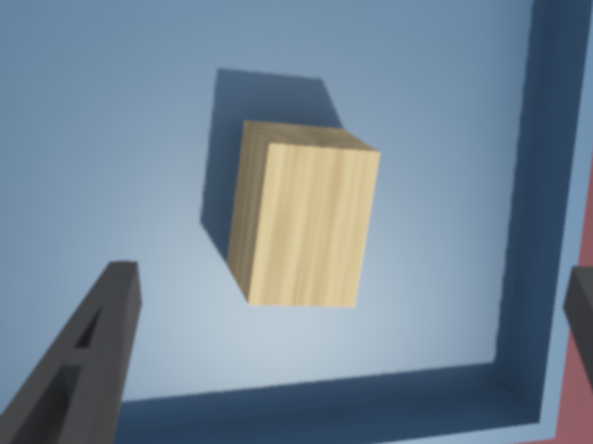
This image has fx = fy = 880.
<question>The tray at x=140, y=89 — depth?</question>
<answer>22.6 centimeters</answer>
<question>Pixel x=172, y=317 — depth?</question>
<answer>24.8 centimeters</answer>
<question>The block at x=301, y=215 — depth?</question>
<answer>21.8 centimeters</answer>
